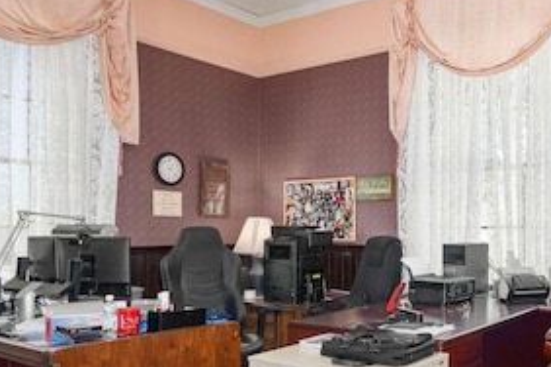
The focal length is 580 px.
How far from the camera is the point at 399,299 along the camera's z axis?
3213 millimetres

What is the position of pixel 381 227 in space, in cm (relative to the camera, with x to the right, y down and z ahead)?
(95, 39, 503)

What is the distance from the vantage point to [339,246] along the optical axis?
534 cm

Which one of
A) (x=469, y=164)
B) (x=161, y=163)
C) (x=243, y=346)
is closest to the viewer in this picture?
(x=243, y=346)

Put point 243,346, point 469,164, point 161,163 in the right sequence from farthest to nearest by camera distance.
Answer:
point 161,163, point 469,164, point 243,346

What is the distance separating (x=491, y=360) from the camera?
3.89 meters

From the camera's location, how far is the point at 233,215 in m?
5.84

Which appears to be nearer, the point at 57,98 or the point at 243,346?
the point at 243,346

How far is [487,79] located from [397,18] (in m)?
0.96

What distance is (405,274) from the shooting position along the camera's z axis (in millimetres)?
3889

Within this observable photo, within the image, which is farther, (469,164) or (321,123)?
(321,123)

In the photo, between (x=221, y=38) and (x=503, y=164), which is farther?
(x=221, y=38)

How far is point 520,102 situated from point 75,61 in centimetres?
331

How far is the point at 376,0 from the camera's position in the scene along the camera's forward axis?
17.1ft

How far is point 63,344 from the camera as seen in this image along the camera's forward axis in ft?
8.51

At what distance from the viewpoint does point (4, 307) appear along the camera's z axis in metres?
3.48

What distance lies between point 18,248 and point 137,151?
1.20 meters

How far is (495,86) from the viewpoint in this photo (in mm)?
4304

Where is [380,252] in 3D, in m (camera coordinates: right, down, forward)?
(0.80, 0.53, 4.31)

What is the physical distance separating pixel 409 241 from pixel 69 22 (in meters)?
2.99

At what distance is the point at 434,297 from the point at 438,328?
897 mm

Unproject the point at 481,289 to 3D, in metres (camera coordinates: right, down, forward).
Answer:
(1.51, 0.78, 3.98)

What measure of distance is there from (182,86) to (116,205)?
1.24 meters
